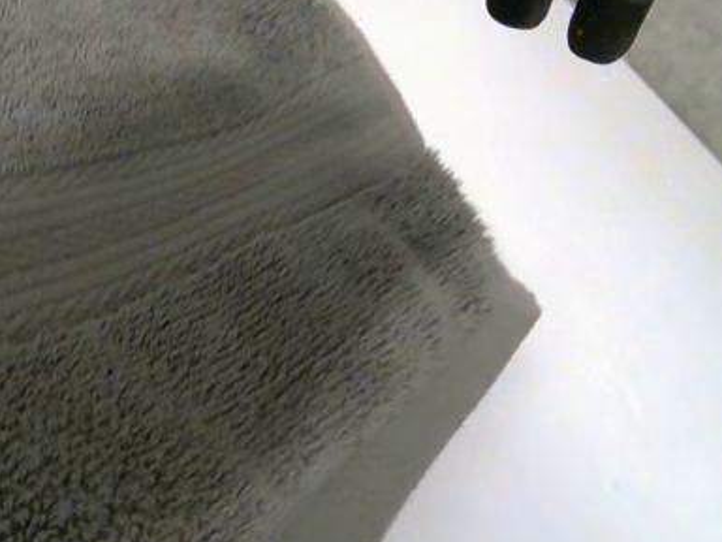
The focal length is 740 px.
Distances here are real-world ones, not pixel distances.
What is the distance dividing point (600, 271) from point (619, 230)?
0.05 meters

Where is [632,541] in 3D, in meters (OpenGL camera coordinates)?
(0.080, -0.080, -0.233)

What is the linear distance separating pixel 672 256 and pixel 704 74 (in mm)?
247

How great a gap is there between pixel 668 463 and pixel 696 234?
0.20m

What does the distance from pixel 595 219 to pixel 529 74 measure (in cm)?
11.5

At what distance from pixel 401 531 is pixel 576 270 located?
158 mm

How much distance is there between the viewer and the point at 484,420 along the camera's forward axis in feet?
0.74

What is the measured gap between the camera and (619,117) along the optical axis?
0.48 m

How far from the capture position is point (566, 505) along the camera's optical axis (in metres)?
0.23

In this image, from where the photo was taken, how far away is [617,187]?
0.40m

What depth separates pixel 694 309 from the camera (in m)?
0.36

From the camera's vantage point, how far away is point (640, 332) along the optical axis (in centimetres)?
31.4

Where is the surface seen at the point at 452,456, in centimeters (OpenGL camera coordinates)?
(2.5, -5.1, -21.0)

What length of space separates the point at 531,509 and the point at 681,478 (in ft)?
0.27

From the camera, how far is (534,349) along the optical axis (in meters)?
0.26

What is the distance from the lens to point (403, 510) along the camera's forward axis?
192mm

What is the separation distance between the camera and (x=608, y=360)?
0.931ft

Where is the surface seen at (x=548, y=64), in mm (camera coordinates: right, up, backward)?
(114, 126, -457)
